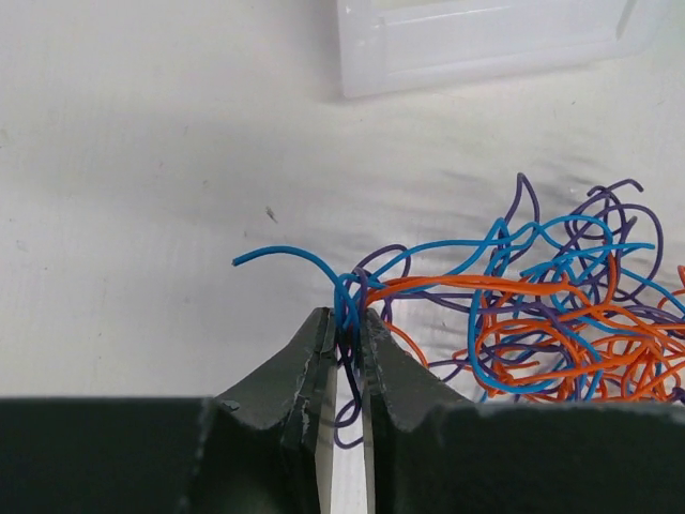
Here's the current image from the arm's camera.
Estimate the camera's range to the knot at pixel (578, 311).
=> 181mm from the camera.
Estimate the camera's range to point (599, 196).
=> 205mm from the camera.
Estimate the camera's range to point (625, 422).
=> 32mm from the camera.
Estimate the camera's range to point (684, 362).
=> 194mm from the camera.
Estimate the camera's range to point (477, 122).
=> 207mm from the camera.
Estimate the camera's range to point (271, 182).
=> 205mm from the camera.
